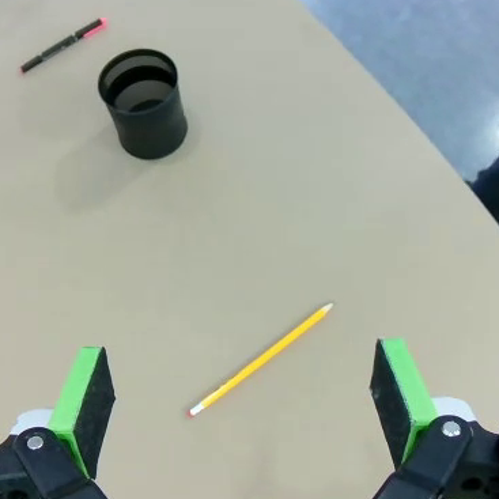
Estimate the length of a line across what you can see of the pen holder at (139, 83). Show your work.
Actual size ≈ 12.3 cm
Edges: (132, 50), (153, 158)
Size in the image = √((153 − 132)² + (158 − 50)²) = 110 px
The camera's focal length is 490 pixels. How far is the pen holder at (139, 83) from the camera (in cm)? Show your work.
Distance = focal length × actual size / size in the image = 490 × 12.3 / 110 = 54.8 cm
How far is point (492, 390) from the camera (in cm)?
45.4
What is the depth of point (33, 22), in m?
0.641
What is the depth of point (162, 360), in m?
0.475
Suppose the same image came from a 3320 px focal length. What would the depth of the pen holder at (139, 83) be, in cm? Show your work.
Distance = focal length × actual size / size in the image = 3320 × 12.3 / 110 = 371.2 cm
